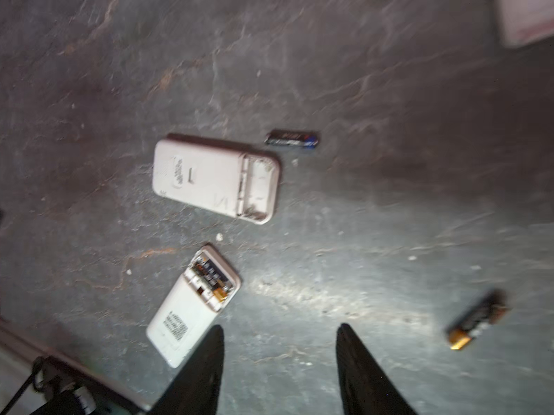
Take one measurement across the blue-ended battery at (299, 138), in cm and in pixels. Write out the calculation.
Actual span ≈ 4.4 cm
Edges: (266, 137), (318, 140)
Span in the image = √((318 - 266)² + (140 - 137)²) = 52 px
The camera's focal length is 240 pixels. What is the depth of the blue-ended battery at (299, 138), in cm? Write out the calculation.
Depth = focal length · actual span / span in the image = 240 · 4.4 / 52 = 20.3 cm
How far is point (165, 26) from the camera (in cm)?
23.5
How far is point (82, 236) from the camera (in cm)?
31.5
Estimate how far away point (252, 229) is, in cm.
22.1
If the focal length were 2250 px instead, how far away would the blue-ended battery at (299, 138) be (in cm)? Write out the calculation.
Depth = focal length · actual span / span in the image = 2250 · 4.4 / 52 = 190.4 cm
